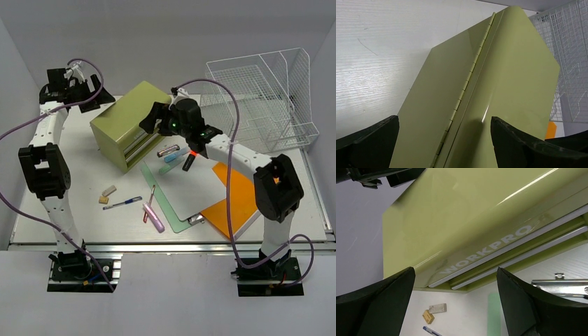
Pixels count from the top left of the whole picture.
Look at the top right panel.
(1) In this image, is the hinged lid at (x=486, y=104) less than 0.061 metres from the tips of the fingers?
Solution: Yes.
